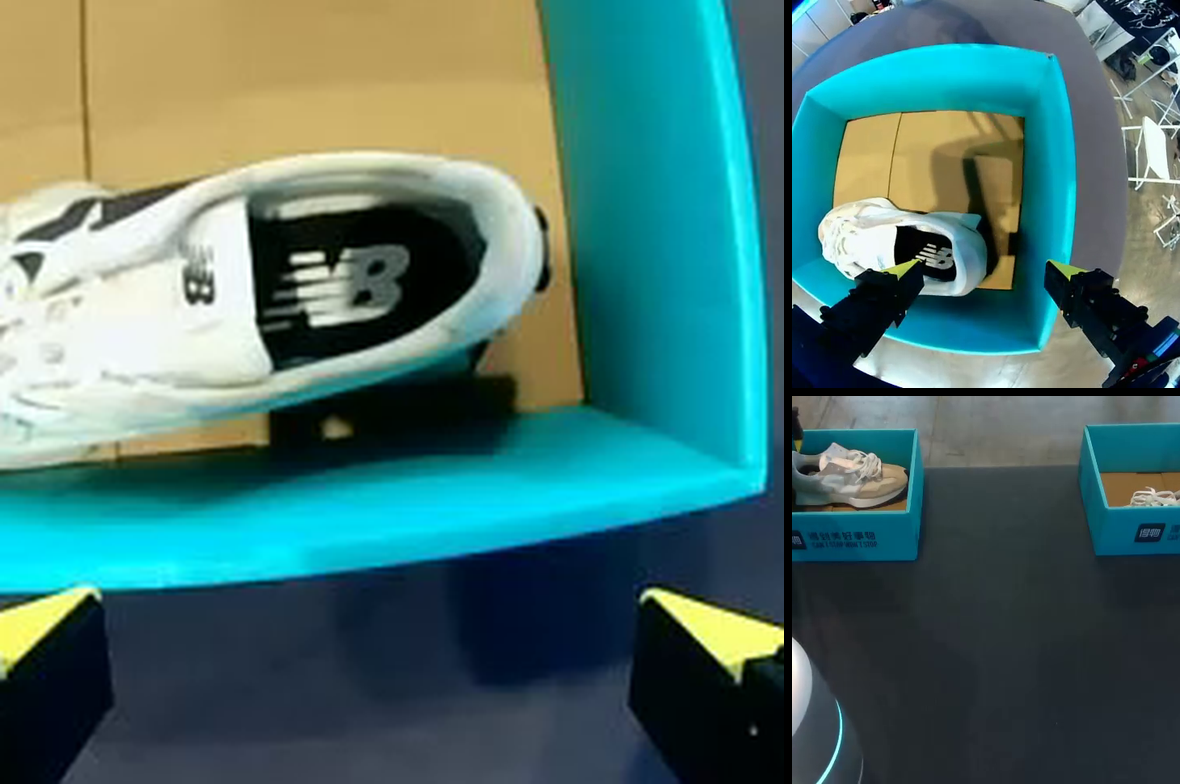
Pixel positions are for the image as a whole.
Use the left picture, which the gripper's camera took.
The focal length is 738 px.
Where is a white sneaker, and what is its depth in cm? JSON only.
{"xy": [183, 299], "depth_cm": 20.8}
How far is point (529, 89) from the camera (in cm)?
31.6
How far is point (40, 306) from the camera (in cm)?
22.2
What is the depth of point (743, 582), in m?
0.342
